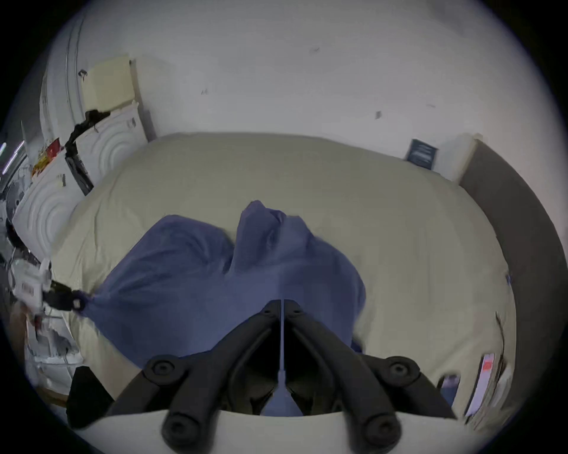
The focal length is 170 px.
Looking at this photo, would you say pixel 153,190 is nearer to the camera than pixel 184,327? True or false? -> False.
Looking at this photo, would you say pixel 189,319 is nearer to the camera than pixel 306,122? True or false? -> True.
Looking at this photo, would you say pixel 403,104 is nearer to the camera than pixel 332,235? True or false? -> False.
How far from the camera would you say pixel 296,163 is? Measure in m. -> 0.555 metres.
